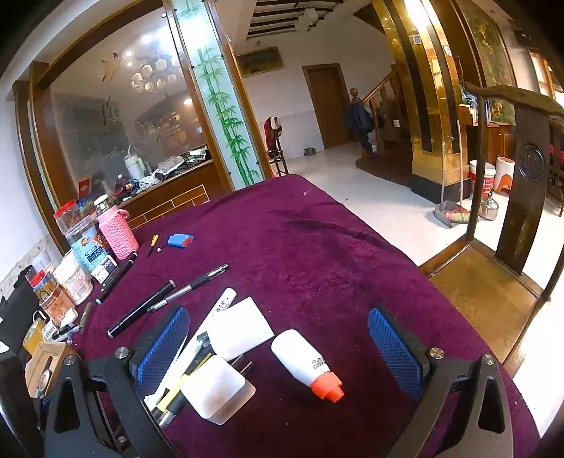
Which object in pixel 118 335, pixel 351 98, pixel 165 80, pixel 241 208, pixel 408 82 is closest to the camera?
pixel 118 335

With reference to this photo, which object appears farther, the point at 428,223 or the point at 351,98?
the point at 351,98

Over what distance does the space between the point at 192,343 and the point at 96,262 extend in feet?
1.56

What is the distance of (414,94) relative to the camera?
1.27 m

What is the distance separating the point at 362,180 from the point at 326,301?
8.529 ft

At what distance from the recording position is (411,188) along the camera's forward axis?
6.142 ft

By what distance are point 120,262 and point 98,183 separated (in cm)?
118.9

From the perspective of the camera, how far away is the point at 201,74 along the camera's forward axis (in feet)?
3.13

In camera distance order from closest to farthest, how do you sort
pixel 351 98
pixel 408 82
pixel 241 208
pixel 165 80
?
pixel 241 208 → pixel 165 80 → pixel 408 82 → pixel 351 98

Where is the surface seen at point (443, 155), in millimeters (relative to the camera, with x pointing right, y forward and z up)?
(1334, 1268, 712)

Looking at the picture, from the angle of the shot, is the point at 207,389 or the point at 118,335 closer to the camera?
the point at 207,389

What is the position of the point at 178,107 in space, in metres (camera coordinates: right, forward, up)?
(-0.618, 1.042, 0.839)

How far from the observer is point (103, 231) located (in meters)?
0.44

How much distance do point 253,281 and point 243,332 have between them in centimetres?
10.4

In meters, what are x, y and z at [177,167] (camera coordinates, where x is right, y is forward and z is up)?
(-0.577, 1.088, 0.431)

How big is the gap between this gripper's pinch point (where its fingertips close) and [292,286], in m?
0.12

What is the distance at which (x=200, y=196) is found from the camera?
118.3 cm

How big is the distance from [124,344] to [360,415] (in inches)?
12.04

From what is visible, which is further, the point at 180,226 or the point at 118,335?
the point at 180,226

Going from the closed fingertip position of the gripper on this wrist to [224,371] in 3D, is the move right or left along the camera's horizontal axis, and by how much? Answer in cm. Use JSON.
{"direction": "left", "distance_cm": 4.6}

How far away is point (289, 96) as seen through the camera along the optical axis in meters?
3.79

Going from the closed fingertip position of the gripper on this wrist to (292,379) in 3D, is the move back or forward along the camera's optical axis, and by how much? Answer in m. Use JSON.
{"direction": "forward", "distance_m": 0.025}

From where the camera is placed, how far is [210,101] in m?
1.06

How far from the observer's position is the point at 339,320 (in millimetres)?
193

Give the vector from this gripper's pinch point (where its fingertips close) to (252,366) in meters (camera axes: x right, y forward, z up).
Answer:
(-0.024, 0.041, -0.073)

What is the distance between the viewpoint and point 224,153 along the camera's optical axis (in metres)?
1.24

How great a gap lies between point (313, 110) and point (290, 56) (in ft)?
4.60
